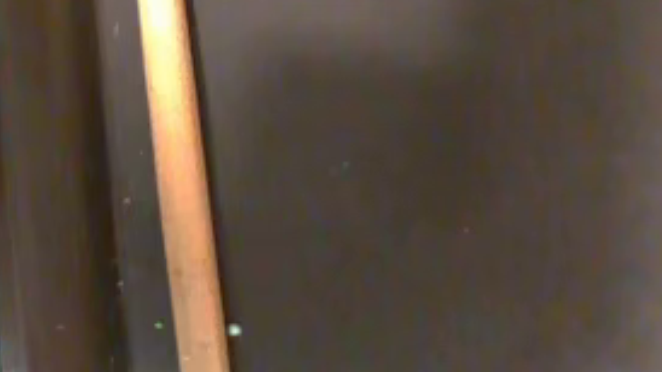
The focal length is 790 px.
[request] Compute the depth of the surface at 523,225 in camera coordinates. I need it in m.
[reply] 0.120 meters.
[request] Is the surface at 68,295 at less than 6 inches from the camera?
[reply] Yes.
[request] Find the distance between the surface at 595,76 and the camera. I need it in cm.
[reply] 11.8 centimeters.
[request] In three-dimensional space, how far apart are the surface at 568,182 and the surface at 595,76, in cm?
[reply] 1.6 centimeters.
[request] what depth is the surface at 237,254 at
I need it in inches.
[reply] 4.9 inches.
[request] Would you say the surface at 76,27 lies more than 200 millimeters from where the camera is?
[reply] No.
